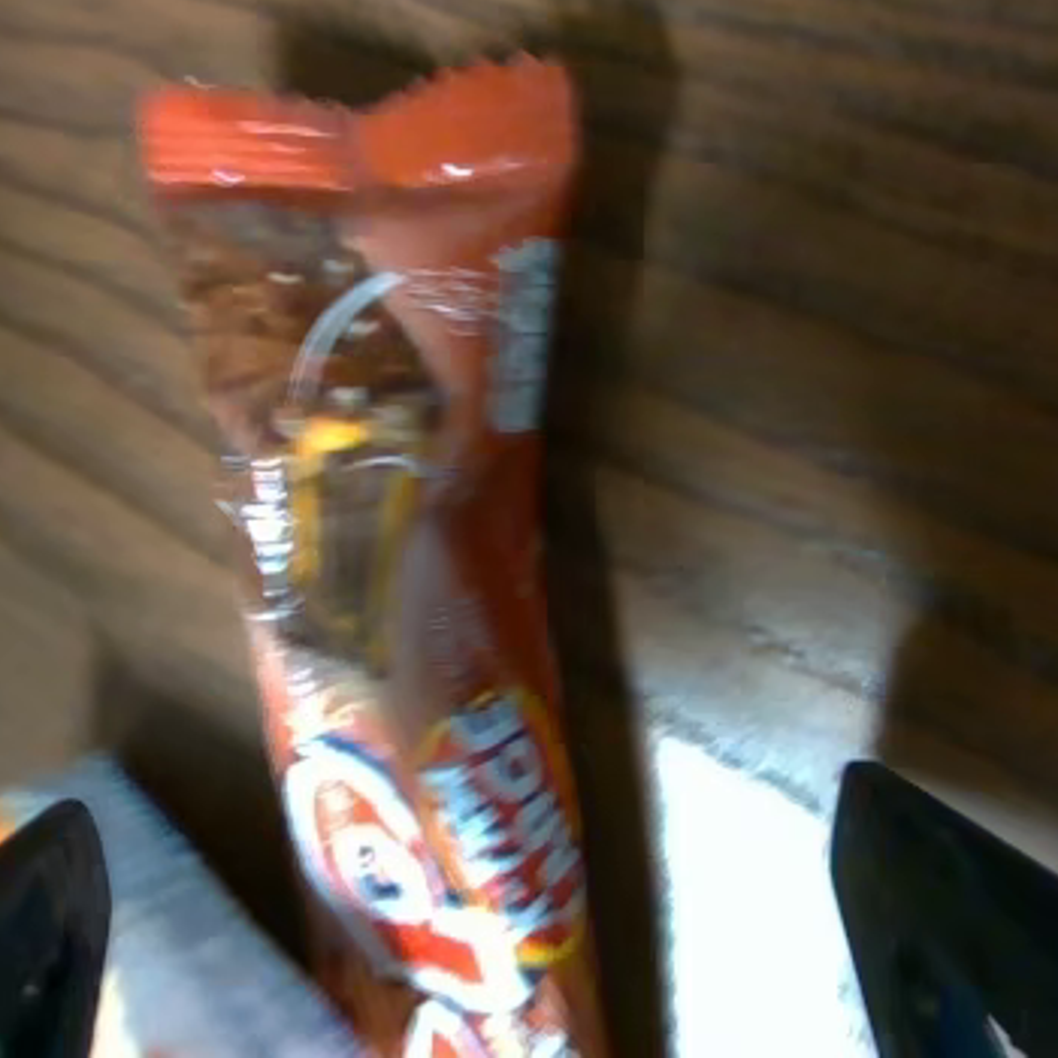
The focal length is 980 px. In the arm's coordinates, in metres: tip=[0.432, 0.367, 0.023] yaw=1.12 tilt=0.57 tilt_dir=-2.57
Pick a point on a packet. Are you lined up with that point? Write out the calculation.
Packet: pixel (361, 225)
Going straight down, the gripper lands at: (472, 840)
Gap right in the image ≈ -0.011 m
Gap up in the image ≈ 0.062 m
Image right, in the arm's axes = (cos(yaw), sin(yaw)) = (cos(1.12), sin(1.12)) = (0.436, 0.900)
Image up, in the arm's axes = (-sin(yaw), cos(yaw)) = (-0.900, 0.436)
Move = gap right × image right + gap up × image up = -0.011 × (0.436, 0.900) + 0.062 × (-0.900, 0.436) = (-0.061, 0.017) m
Target = tip + move = (0.432, 0.367) + (-0.061, 0.017) = (0.371, 0.384) m
Distance to move = √((-0.061)² + 0.017²) = 0.063 m
Lined up (within 0.02 m)? 0.063 ≥ 0.02, so no
